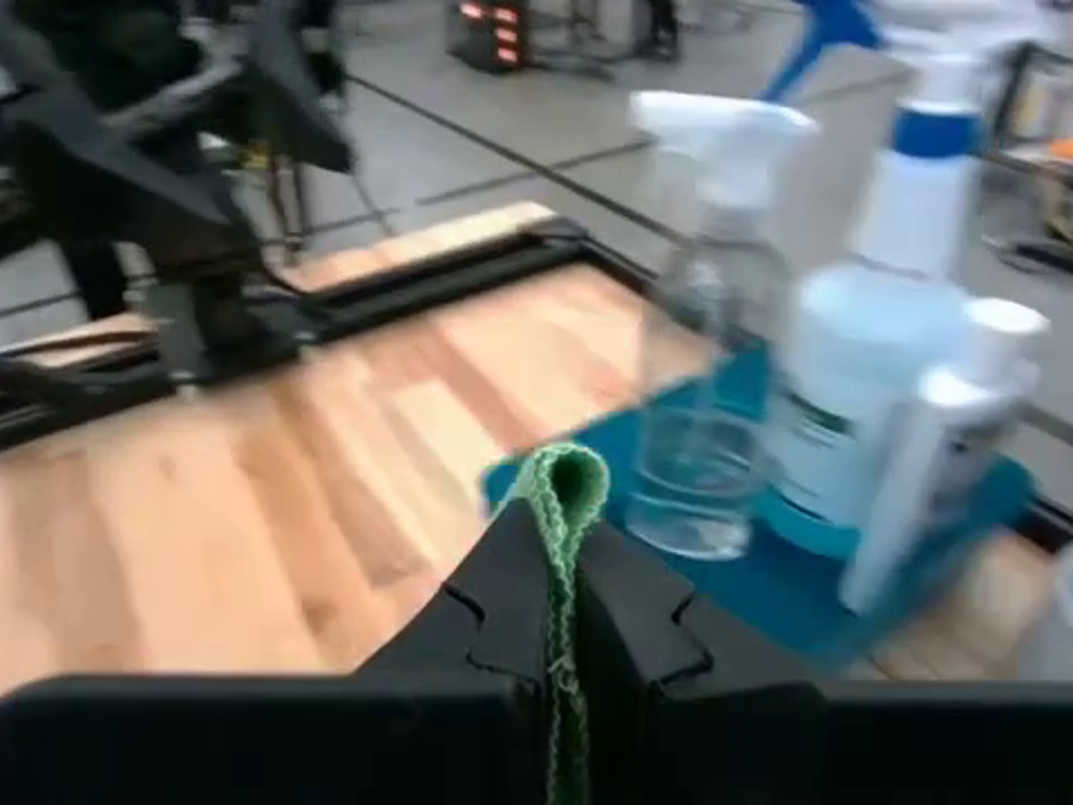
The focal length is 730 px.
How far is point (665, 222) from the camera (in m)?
2.916
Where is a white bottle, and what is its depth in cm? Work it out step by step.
Position in the image: (964, 410)
Edge pixels: (894, 431), (977, 480)
Size in pixels = sqrt((977 - 894)^2 + (480 - 431)^2) = 96 px
True size ≈ 4.4 cm
Depth = focal length * true size / size in pixels = 730 * 4.4 / 96 = 33.5 cm
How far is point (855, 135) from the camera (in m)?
3.552
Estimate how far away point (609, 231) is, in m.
2.894
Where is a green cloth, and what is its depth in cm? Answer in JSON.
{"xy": [562, 481], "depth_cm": 10.2}
